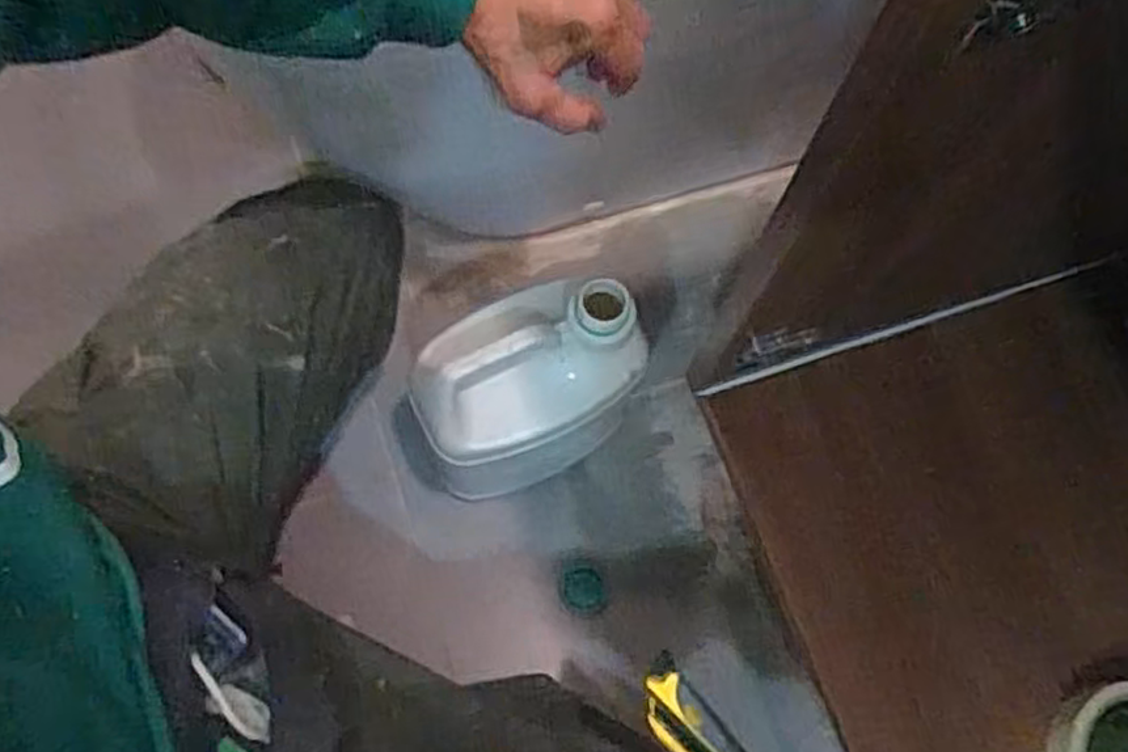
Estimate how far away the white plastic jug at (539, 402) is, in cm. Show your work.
Opposite edges: (406, 455), (642, 325)
Actual span ≈ 22.2 cm
Apparent span = √((642 - 406)² + (455 - 325)²) = 269 px
Focal length ≈ 900 px
Distance = focal length × actual span / apparent span = 900 × 22.2 / 269 = 74.3 cm
